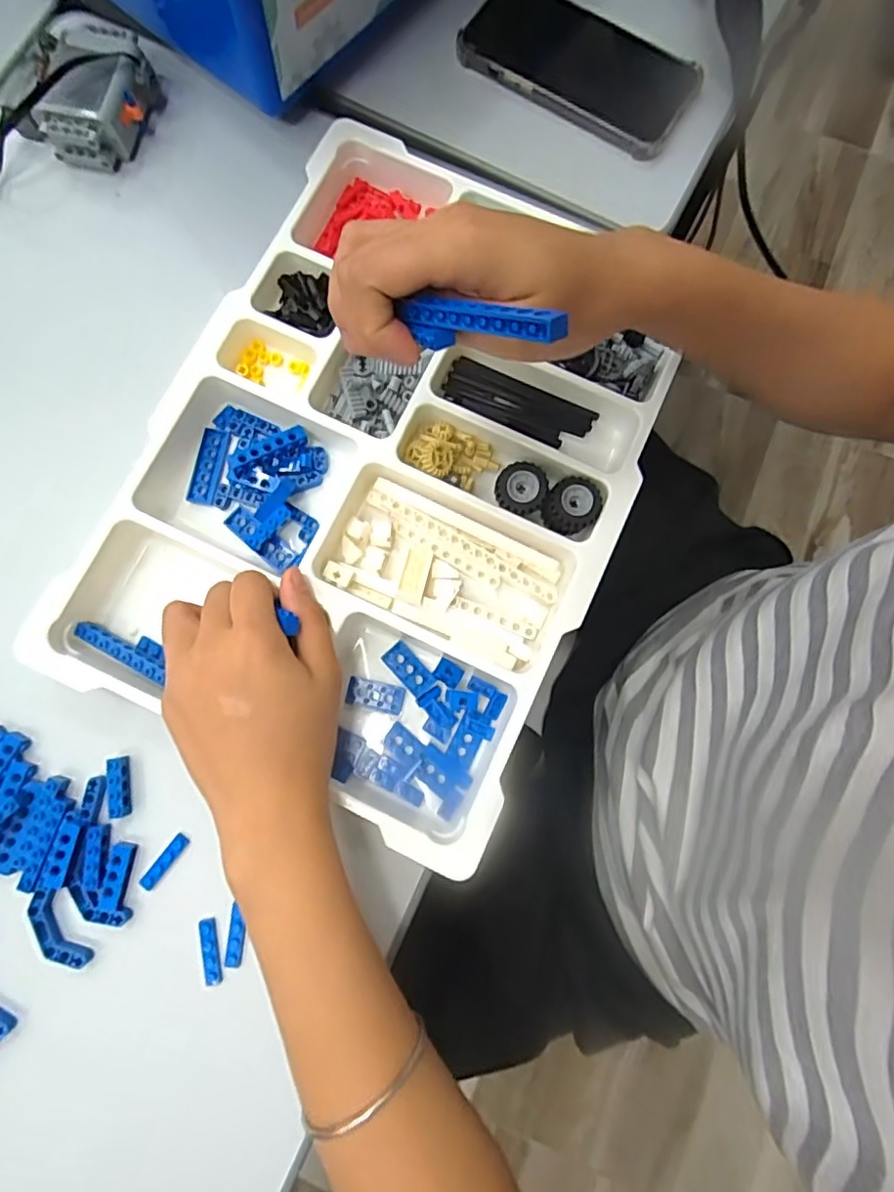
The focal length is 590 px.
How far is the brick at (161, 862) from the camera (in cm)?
32.2
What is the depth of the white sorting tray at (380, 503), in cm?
35.4
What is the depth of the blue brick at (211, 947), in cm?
31.4
